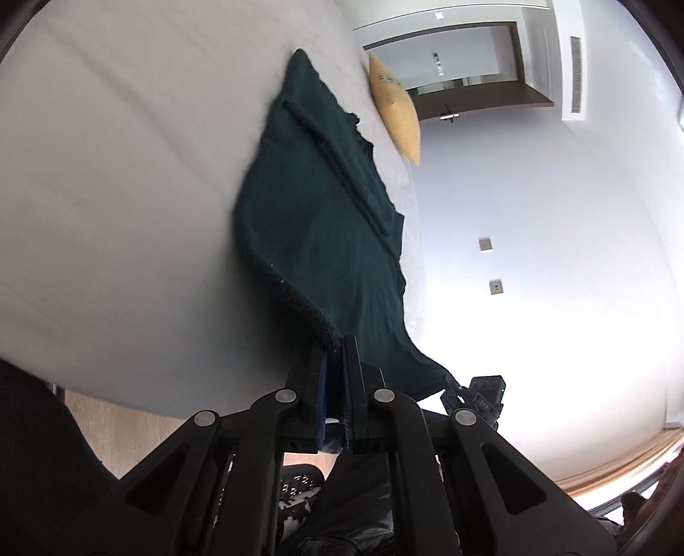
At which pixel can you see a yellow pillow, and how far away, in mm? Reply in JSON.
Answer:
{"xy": [395, 107], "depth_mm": 858}

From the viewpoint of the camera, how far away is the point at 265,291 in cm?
20.5

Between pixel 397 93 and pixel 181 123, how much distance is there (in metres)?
1.005

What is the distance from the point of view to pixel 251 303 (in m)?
0.190

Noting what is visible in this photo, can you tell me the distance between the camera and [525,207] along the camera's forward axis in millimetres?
1912

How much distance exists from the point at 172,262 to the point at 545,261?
8.157ft

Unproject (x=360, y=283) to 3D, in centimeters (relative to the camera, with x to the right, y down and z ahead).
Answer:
(3.4, 0.9, 36.5)

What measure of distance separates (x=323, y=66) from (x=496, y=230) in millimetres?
2142

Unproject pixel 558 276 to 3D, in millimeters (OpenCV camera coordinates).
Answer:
(1898, -6, 1647)

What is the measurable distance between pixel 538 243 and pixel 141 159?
2541 mm

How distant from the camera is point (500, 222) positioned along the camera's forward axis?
2.004 meters

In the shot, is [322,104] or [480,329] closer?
[322,104]

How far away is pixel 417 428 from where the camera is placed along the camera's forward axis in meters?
0.062

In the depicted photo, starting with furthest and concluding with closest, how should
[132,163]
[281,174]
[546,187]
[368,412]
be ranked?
[546,187] → [281,174] → [132,163] → [368,412]

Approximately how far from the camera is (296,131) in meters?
0.269

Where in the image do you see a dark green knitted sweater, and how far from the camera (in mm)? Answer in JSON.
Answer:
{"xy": [324, 223], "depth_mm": 306}

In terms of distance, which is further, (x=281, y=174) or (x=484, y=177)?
(x=484, y=177)

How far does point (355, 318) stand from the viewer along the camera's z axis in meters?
0.331

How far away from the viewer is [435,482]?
4.4 cm

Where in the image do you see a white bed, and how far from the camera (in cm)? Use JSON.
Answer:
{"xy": [119, 180], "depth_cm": 9.9}
